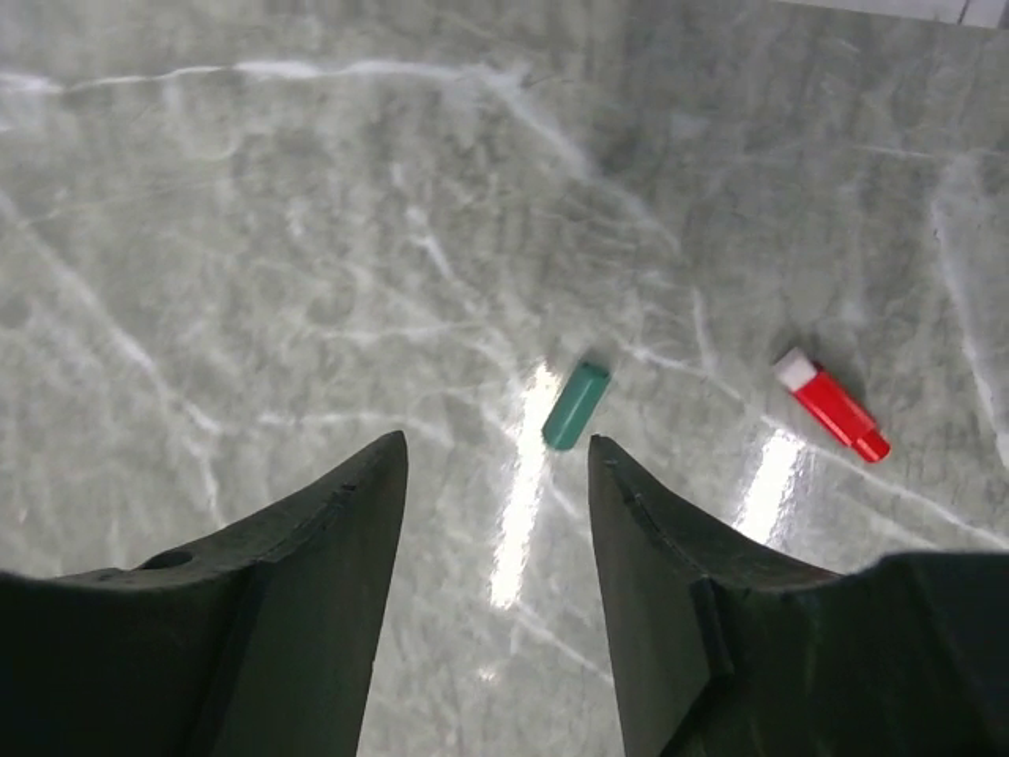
Question: For a two-finger grasp, how wide is the red cap at (831, 404)? Answer in inches.
Answer: 0.5in.

Question: What's the z-distance of the green cap at (576, 404) from the camera? Answer in inches.
Answer: 8.3in.

Question: Next: overall length of the red cap at (831, 404). Answer in inches.
Answer: 1.7in.

Question: Now find how far the green cap at (576, 404) is from the red cap at (831, 404). Answer in inches.
Answer: 3.1in.

